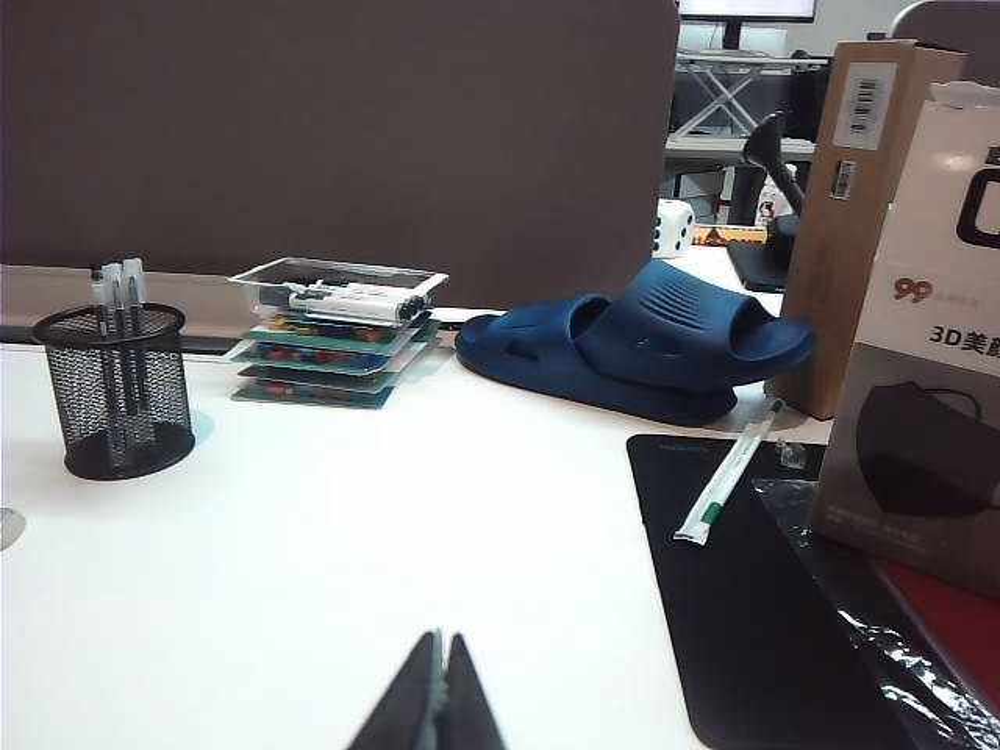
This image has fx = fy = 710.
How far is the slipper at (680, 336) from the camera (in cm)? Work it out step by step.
Physical size ≈ 14.0 cm
Endpoints: (607, 307), (773, 374)
Apparent size = sqrt((773 - 607)^2 + (374 - 307)^2) = 179 px
Distance = focal length * physical size / apparent size = 710 * 14.0 / 179 = 55.5 cm
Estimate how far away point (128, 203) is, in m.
0.78
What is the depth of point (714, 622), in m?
0.36
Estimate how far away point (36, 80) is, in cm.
73.0
